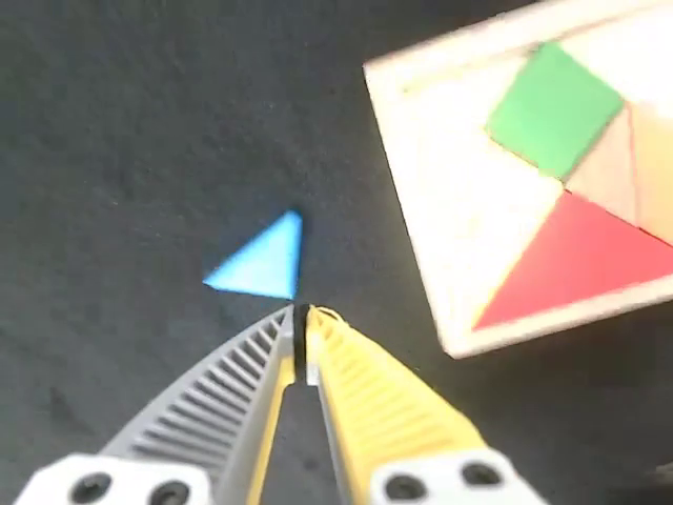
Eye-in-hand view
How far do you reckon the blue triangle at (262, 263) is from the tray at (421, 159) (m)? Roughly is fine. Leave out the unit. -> 0.08
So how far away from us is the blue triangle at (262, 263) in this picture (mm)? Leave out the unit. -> 196
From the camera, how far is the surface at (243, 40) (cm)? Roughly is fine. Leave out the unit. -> 17
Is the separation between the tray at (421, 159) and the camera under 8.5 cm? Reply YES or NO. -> NO
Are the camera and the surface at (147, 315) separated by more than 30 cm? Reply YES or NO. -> NO
